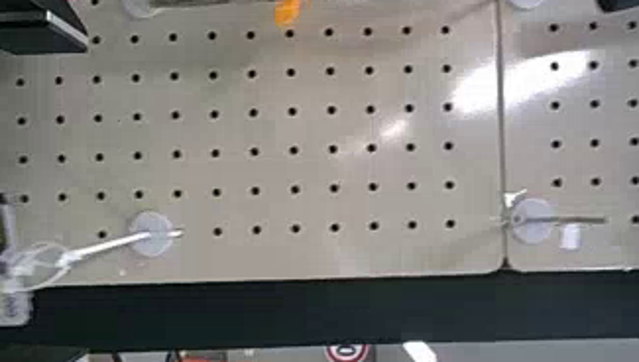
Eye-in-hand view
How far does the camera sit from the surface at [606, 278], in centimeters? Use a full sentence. The surface at [606, 278] lies at roughly 36.0 centimeters from the camera.
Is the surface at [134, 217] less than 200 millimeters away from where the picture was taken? no
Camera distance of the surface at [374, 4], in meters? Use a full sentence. The estimated depth of the surface at [374, 4] from the camera is 0.326 meters.
